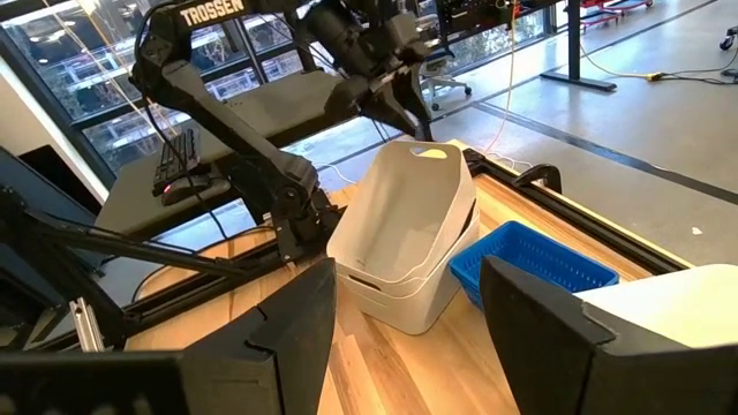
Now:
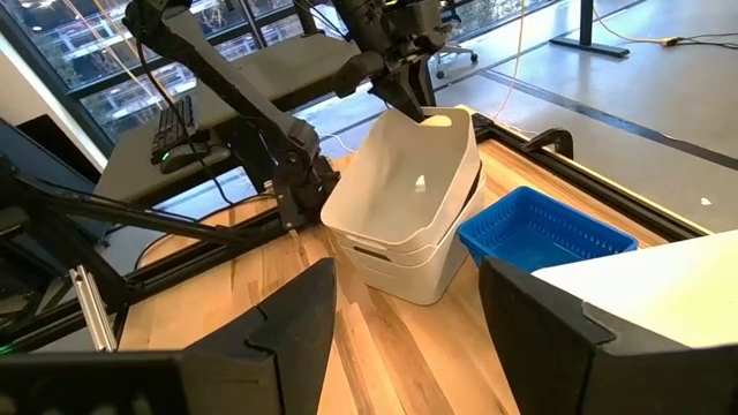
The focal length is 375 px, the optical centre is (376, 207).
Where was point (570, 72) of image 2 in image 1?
[560, 105]
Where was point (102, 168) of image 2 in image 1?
[102, 200]
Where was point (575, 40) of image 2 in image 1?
[565, 75]
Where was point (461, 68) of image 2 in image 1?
[456, 101]
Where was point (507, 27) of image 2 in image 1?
[499, 61]
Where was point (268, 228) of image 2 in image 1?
[266, 260]
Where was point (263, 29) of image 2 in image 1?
[264, 62]
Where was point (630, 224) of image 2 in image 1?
[617, 257]
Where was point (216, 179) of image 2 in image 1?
[212, 212]
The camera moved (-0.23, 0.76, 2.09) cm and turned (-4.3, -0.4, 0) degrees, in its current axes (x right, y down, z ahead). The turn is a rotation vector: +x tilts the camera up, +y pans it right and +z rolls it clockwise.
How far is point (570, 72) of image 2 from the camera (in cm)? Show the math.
In image 1: (560, 105)
Lens distortion: small
With the camera's turn undone = (560, 105) rotated by (4.3, 0.4, 0) degrees = (568, 74)
Disparity in x = 568 - 570 = -2 px, too small to triangulate
Estimated depth ≈ 281.4 cm
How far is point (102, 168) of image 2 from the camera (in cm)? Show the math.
In image 1: (102, 200)
Lens distortion: small
With the camera's turn undone = (102, 200) rotated by (4.3, 0.4, 0) degrees = (105, 172)
Disparity in y = 172 - 168 = 4 px, too small to triangulate
Estimated depth ≈ 296.1 cm
